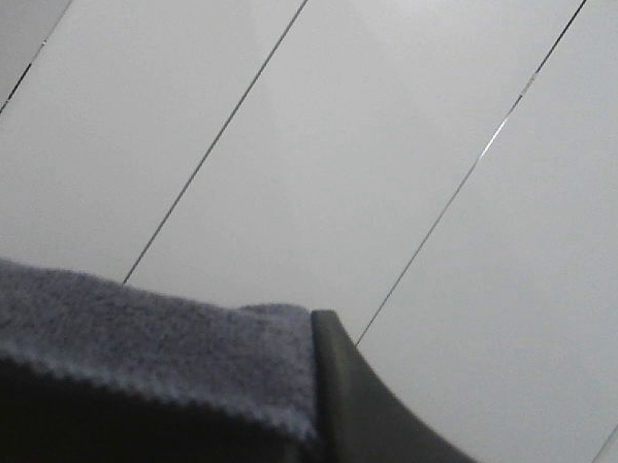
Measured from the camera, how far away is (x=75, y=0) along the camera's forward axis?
0.914 meters

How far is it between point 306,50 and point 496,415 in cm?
68.2

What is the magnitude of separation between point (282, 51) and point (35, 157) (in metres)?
0.487

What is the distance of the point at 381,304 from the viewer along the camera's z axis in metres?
0.879

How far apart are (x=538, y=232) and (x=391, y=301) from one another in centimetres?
26.0

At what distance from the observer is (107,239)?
932mm

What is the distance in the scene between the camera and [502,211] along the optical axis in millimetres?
847

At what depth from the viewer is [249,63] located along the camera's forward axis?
2.908 feet

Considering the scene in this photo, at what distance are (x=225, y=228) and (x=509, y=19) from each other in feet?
1.912

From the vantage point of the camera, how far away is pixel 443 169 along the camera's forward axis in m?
0.857

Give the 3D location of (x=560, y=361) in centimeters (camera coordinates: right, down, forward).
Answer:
(40.3, 20.8, 84.6)

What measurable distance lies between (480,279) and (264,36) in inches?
21.56

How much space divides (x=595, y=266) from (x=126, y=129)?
82.1 cm

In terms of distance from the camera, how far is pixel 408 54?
2.803 feet

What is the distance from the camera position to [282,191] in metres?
0.890

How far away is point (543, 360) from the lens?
84.9 cm

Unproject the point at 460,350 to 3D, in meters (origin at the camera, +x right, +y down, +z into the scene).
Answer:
(0.249, 0.195, 0.863)

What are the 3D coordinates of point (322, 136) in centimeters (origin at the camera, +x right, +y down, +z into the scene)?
(2.3, -16.2, 87.7)
